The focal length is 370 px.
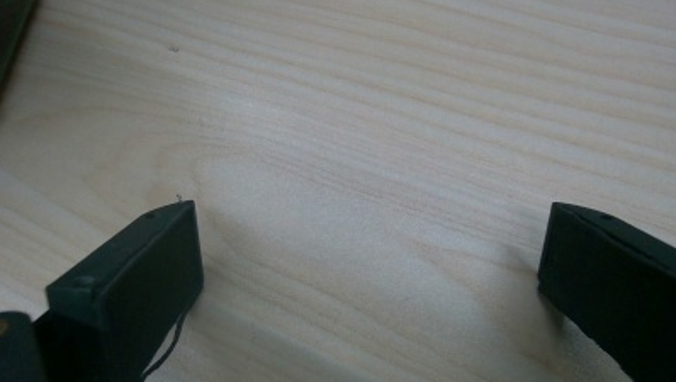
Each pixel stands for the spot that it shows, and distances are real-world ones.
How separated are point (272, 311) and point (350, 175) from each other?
4.5cm

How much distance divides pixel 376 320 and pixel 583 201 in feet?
0.24

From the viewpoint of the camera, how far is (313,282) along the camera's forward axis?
0.324ft

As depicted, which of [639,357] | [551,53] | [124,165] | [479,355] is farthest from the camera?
[551,53]

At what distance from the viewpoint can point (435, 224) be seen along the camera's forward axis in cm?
10.7

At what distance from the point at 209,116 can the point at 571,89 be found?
126 mm

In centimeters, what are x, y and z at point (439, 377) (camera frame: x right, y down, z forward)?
(2.4, 4.5, 8.8)

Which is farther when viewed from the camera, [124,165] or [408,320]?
[124,165]

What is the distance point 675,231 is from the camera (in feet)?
0.35

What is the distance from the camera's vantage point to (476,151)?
0.12 metres

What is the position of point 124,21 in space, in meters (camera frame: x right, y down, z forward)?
(-0.085, -0.068, 0.147)

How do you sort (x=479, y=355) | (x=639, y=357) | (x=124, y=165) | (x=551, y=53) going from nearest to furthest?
(x=639, y=357), (x=479, y=355), (x=124, y=165), (x=551, y=53)

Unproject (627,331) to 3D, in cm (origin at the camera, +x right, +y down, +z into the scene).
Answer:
(5.1, 2.5, 6.4)

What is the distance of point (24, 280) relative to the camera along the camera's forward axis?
9.9 cm

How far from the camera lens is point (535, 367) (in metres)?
0.09

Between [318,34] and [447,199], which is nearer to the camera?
[447,199]

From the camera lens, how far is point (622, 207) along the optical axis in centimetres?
10.9

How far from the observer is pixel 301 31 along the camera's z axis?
0.471ft

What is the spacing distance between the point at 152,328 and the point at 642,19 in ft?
0.65

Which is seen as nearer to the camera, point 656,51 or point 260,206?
point 260,206

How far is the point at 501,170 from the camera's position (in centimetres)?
11.5

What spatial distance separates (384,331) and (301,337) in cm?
2.1

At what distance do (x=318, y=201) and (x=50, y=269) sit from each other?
0.08m
